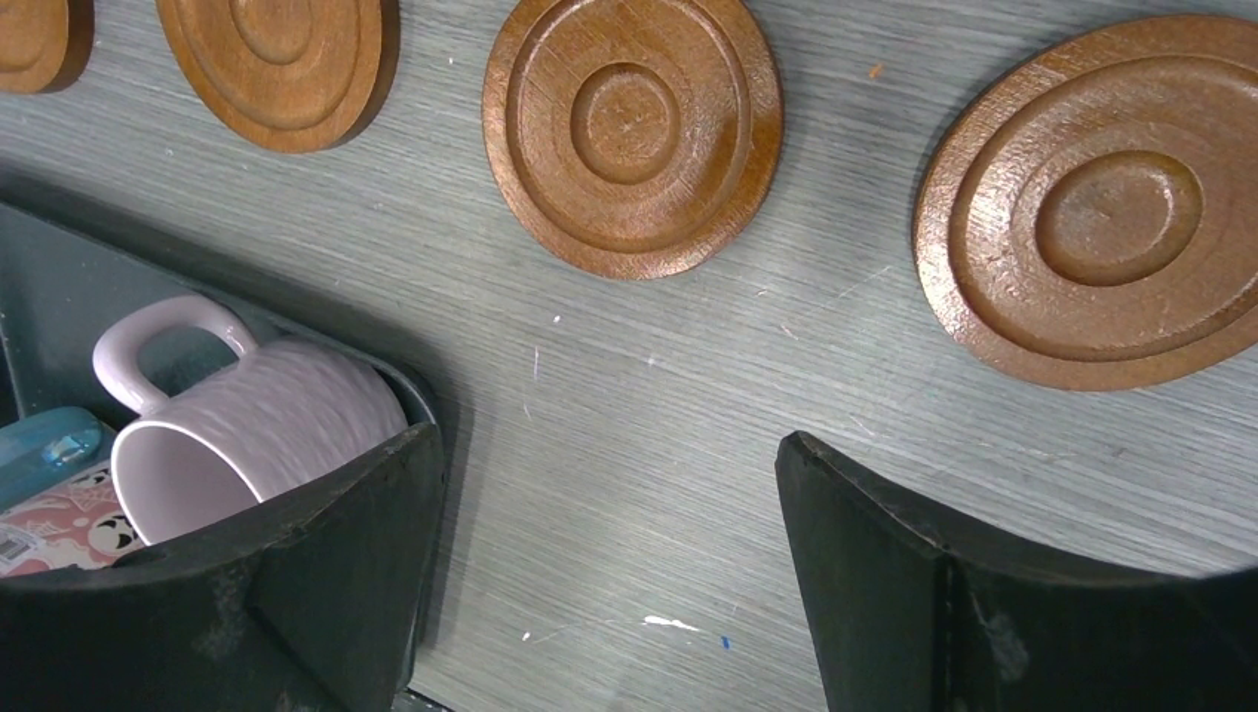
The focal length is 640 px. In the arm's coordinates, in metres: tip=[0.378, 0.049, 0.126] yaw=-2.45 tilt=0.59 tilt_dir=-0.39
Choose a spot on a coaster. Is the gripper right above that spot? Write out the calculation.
Coaster: at (631, 103)
Where the gripper would land: (700, 310)
Offset right in the picture ≈ -0.026 m
Offset up in the picture ≈ 0.076 m
Picture right, in the arm's axes = (cos(yaw), sin(yaw)) = (cos(-2.45), sin(-2.45)) = (-0.770, -0.638)
Picture up, in the arm's axes = (-sin(yaw), cos(yaw)) = (0.638, -0.770)
Move = offset right · picture right + offset up · picture up = -0.026 · (-0.770, -0.638) + 0.076 · (0.638, -0.770) = (0.069, -0.042) m
Goal = tip + move = (0.378, 0.049) + (0.069, -0.042) = (0.447, 0.007) m
Distance to move = √(0.069² + (-0.042)²) = 0.081 m
Lined up (within 0.02 m)? 0.081 ≥ 0.02, so no
